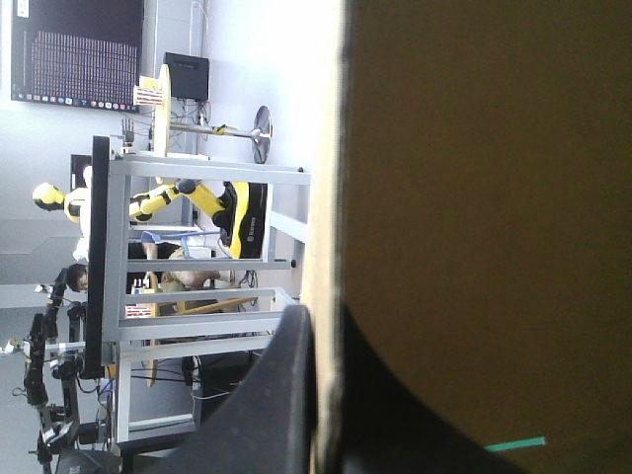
### What's the extra depth of the point at (166,84) beyond the point at (345,442) (m)? Format: JSON
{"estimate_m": 3.31}

### What's the extra depth of the point at (18,166) beyond the point at (300,16) (m)? Format: JSON
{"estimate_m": 2.01}

### What's the extra depth of the point at (86,137) beyond the point at (105,161) (m)? Format: JSON
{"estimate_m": 3.97}

### For this image, determine the depth of the point at (153,283). [m] Format: JSON
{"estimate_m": 3.65}

### I need the actual distance from the point at (166,84) to the point at (153,283), not the on-screen one. [m] Format: JSON
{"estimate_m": 1.45}

